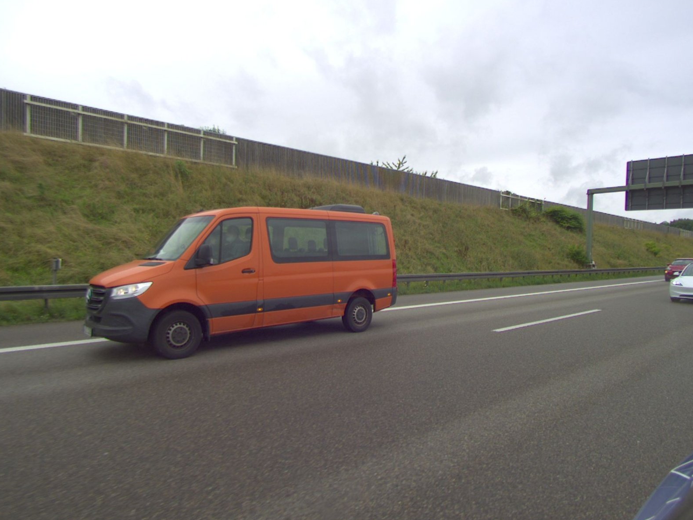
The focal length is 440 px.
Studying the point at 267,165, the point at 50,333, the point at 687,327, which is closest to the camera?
the point at 50,333

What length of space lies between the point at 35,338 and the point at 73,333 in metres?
0.62

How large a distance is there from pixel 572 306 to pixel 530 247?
87.5 ft

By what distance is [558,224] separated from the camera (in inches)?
1996

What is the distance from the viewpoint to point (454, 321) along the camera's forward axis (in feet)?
33.2

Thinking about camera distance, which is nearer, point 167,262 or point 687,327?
point 167,262

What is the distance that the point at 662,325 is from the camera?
32.1ft

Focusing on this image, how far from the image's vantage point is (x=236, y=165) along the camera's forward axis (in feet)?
85.5

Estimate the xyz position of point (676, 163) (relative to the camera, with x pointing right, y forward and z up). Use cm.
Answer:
(2753, 3694, 777)

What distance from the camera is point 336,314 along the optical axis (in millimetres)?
8326

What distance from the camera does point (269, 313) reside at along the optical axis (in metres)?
7.30

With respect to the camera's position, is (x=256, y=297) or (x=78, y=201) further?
(x=78, y=201)

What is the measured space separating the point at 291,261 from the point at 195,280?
1.76 metres

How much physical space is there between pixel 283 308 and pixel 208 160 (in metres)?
19.9

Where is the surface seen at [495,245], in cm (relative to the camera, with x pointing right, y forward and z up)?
(1158, 3416, 110)

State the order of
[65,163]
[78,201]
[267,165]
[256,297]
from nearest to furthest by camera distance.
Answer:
[256,297] → [78,201] → [65,163] → [267,165]

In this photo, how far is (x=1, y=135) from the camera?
17801 millimetres

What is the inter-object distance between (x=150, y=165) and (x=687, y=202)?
133 feet

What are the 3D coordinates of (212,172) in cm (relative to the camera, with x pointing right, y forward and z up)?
(-742, 2388, 467)

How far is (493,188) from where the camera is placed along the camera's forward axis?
153 ft

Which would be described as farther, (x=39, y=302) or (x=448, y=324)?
(x=39, y=302)

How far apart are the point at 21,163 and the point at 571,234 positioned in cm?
4961

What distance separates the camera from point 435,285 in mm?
20328
